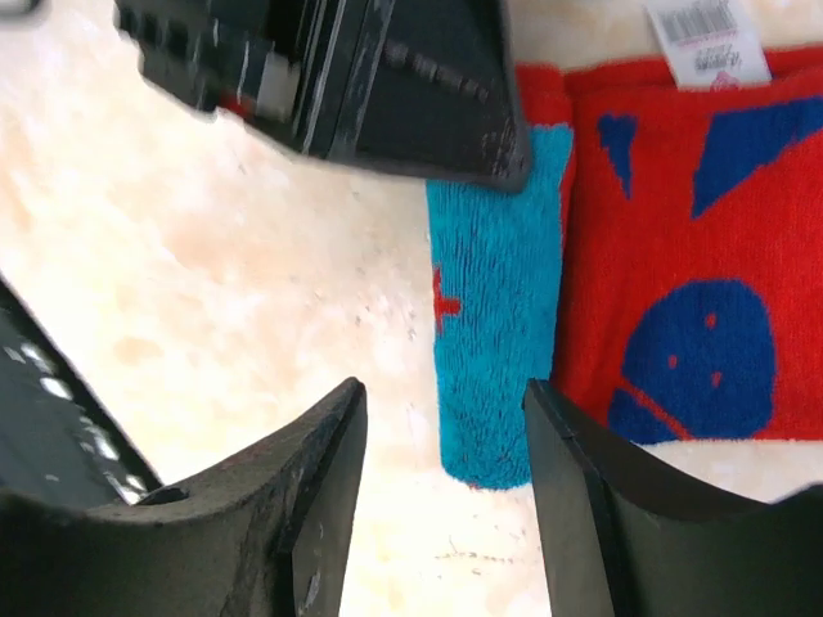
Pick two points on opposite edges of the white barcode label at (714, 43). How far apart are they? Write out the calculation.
Real size ≈ 3.3 cm
Edges: (661, 43), (760, 43)
Apparent size = 760 - 661 = 99 px
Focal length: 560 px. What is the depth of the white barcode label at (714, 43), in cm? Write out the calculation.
Depth = focal length * real size / apparent size = 560 * 3.3 / 99 = 18.7 cm
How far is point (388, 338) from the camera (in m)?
0.221
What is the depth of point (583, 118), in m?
0.185
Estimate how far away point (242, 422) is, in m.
0.235
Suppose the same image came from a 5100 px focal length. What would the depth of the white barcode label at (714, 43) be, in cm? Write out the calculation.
Depth = focal length * real size / apparent size = 5100 * 3.3 / 99 = 170.0 cm
